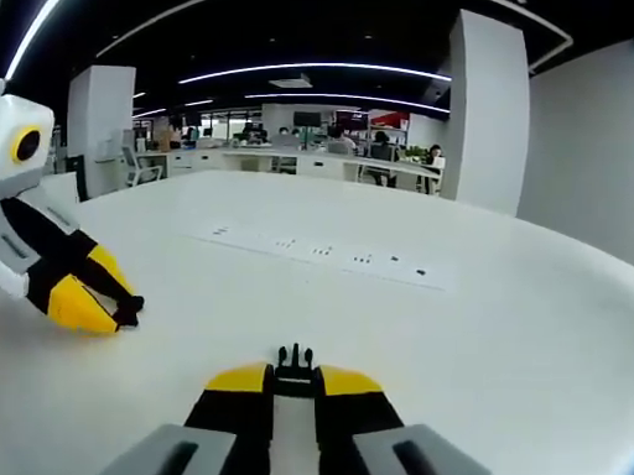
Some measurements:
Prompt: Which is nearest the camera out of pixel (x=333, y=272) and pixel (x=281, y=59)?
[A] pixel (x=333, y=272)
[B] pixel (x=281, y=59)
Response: A

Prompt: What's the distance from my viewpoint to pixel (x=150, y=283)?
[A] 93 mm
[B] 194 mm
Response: B

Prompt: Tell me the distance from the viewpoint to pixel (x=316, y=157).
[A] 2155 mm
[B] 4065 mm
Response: A

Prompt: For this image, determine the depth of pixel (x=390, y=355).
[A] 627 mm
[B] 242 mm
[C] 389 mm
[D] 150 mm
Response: D

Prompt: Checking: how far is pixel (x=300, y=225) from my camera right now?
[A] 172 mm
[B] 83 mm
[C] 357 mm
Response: C

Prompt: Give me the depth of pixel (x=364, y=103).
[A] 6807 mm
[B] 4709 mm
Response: B

